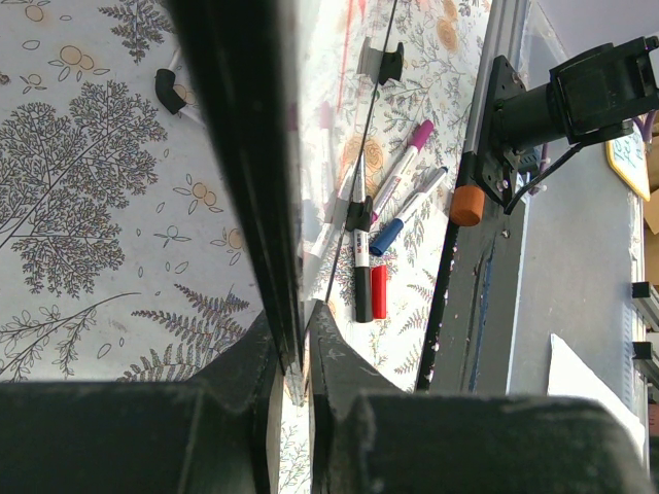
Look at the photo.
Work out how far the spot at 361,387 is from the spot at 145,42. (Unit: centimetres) 25.2 cm
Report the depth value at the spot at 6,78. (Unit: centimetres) 19.9 cm
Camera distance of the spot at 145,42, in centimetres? 25.1 cm
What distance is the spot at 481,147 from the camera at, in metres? 0.488 m
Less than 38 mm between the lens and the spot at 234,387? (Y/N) N
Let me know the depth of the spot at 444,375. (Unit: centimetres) 39.3 cm
